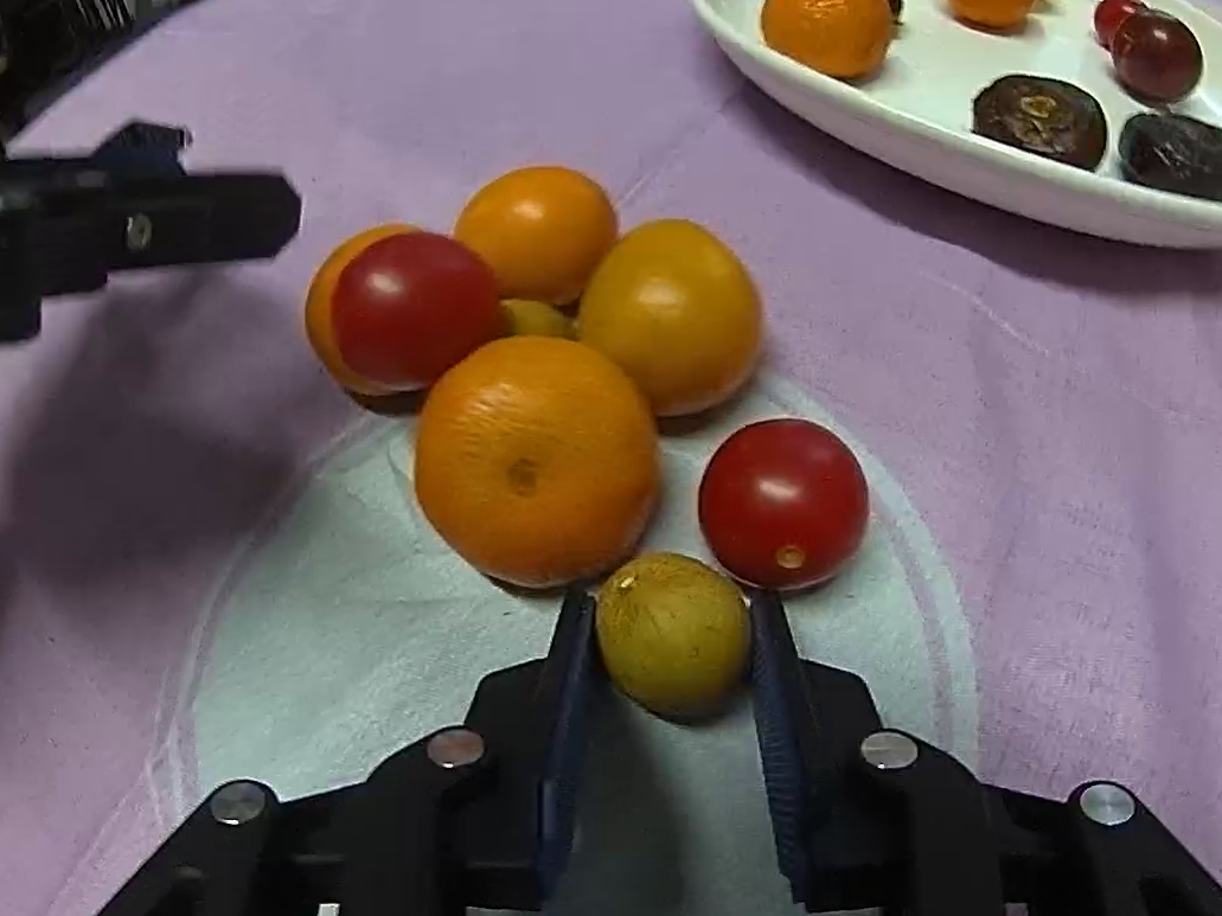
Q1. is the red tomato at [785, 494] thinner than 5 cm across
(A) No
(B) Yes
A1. B

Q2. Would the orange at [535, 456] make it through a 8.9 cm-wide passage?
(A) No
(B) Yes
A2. B

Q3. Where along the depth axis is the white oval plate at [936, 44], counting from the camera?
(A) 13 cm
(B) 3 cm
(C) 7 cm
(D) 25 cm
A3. D

